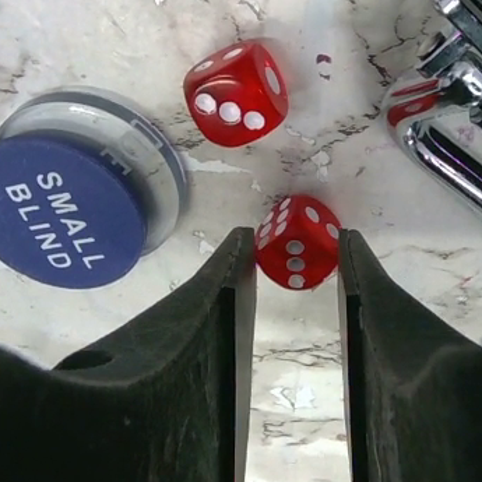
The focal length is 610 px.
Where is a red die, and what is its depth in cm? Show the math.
Pixel: (235, 91)
Opposite edges: (193, 117), (280, 74)
Apparent size = √((280 - 193)² + (117 - 74)²) = 97 px
True size ≈ 2.1 cm
Distance = focal length × true size / apparent size = 610 × 2.1 / 97 = 13.2 cm
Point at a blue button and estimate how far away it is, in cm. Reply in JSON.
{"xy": [55, 210], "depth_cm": 15.4}
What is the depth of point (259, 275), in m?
0.175
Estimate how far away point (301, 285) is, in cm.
14.9
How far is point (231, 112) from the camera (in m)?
0.128
